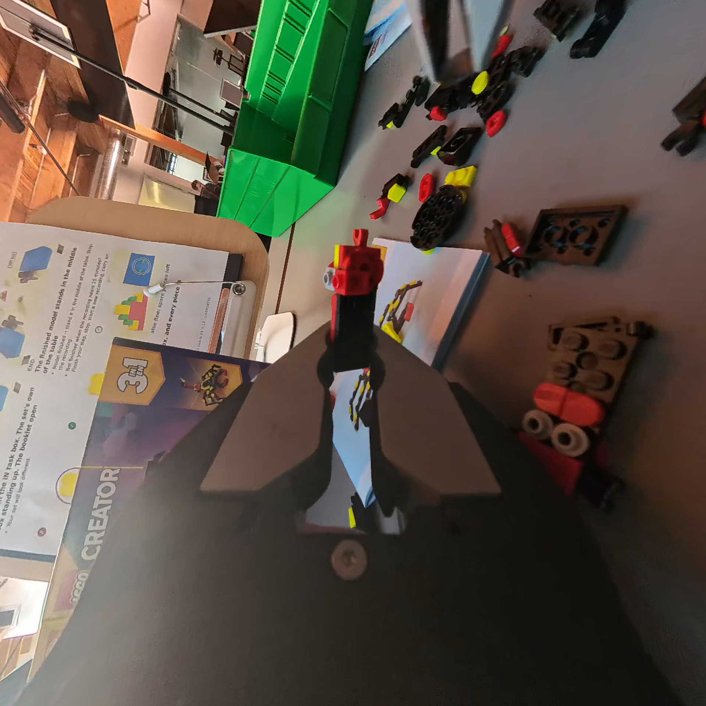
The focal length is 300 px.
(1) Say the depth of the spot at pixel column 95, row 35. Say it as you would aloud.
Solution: one hundred forty-nine inches
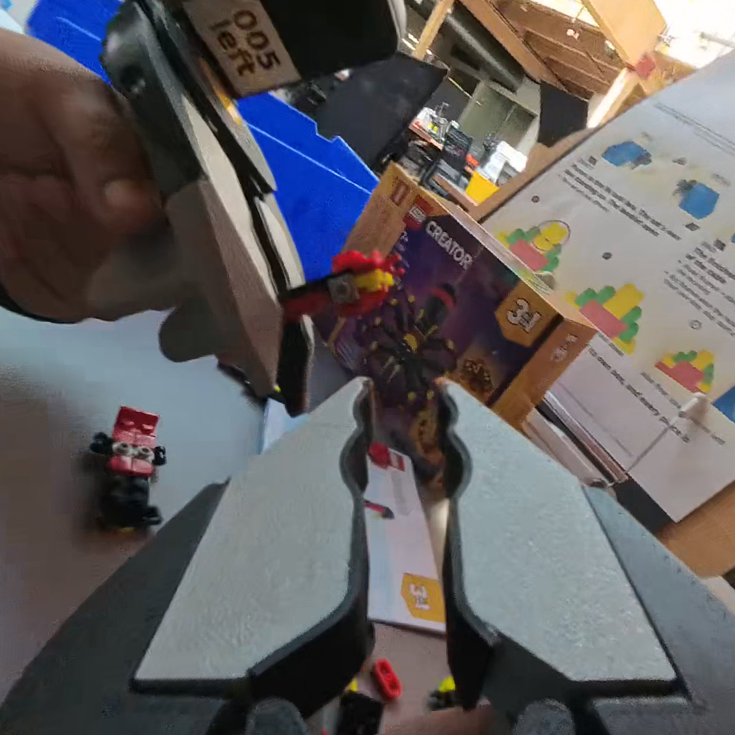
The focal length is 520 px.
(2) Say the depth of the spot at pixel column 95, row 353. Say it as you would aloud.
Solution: eleven inches
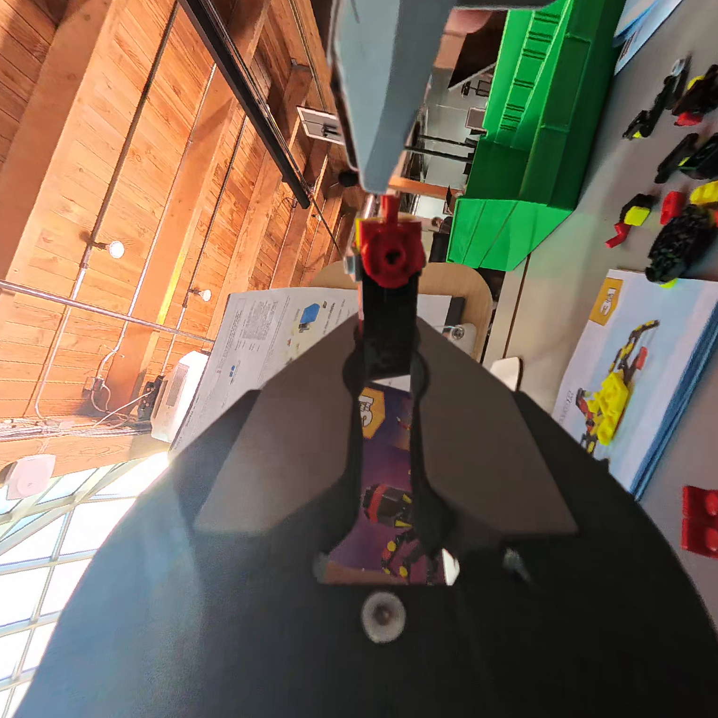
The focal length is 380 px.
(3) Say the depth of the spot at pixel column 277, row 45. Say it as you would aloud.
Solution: one hundred eighty inches
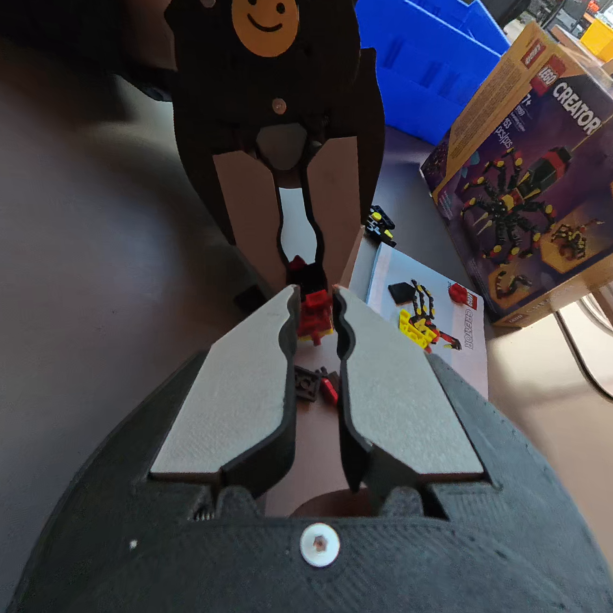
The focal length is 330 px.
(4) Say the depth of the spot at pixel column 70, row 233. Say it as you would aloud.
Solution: seven inches
